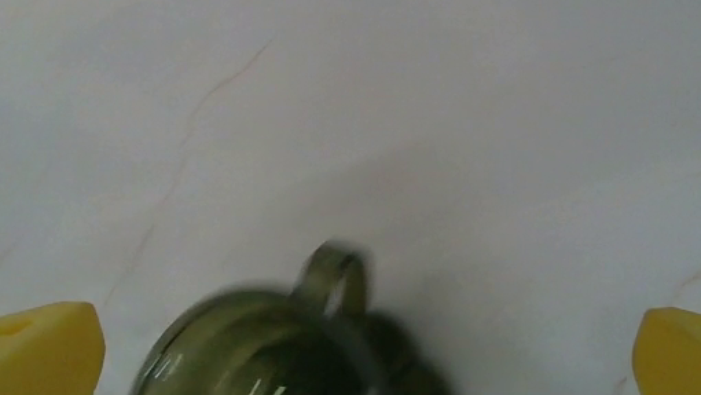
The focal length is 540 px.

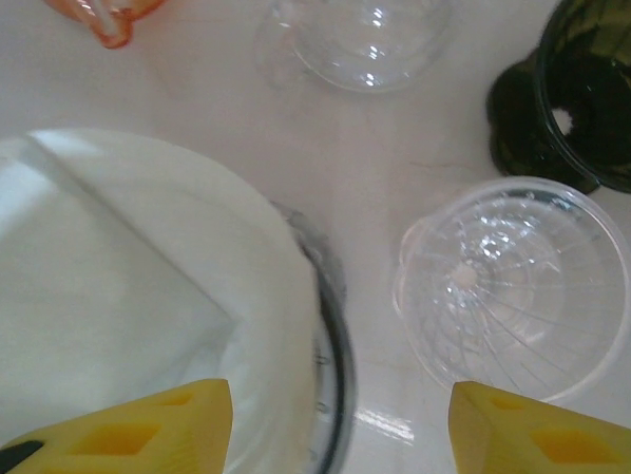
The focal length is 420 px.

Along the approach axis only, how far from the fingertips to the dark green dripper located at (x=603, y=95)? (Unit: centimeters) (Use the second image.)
18.8 centimeters along the approach axis.
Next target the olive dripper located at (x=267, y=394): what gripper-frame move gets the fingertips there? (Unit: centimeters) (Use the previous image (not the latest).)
3.9 centimeters to the left, 11.3 centimeters down and 7.5 centimeters forward from the fingertips.
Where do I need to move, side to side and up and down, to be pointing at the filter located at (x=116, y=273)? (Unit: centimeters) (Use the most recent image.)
Roughly 5.9 centimeters to the left and 1.9 centimeters up.
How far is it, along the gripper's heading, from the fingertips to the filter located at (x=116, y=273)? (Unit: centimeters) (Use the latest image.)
Approx. 2.5 centimeters.
